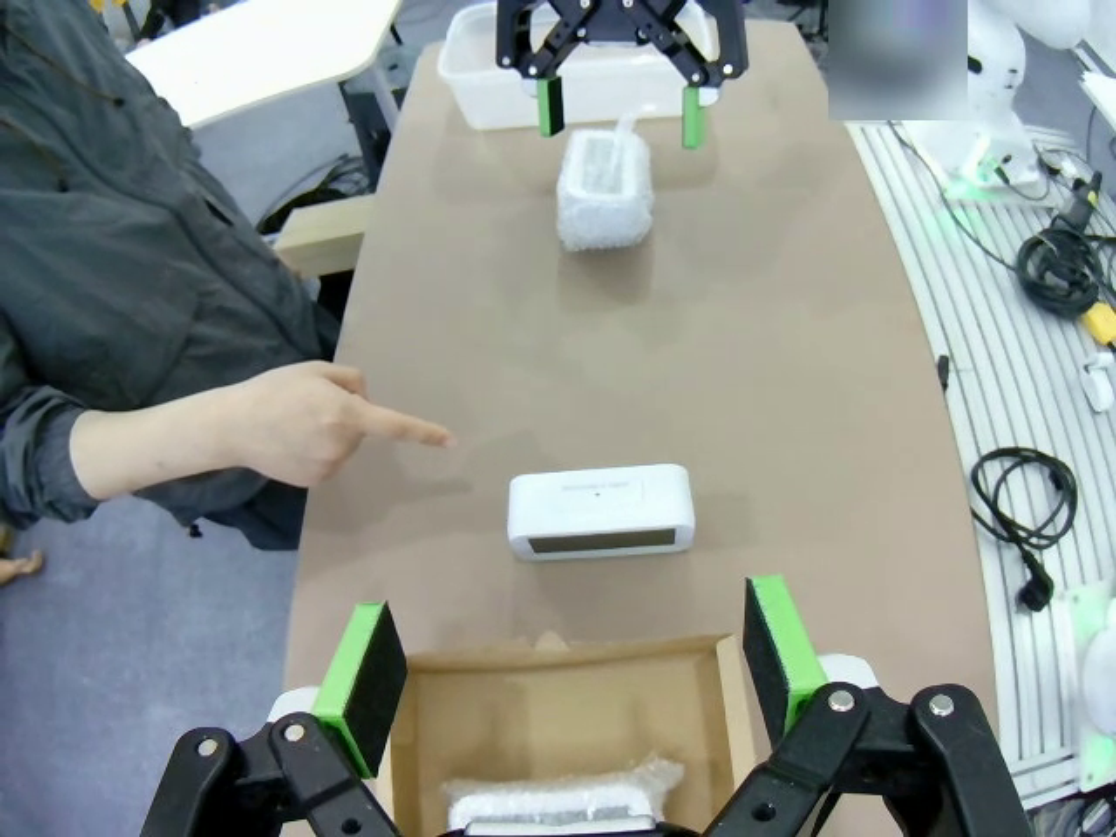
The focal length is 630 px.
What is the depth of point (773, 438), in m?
0.529
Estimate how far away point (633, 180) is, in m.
0.596
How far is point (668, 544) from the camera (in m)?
0.480
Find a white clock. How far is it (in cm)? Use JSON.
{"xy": [598, 511], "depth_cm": 44.3}
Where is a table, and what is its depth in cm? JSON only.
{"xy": [1012, 506], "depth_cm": 59.3}
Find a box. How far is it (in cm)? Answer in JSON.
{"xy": [576, 733], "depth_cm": 44.3}
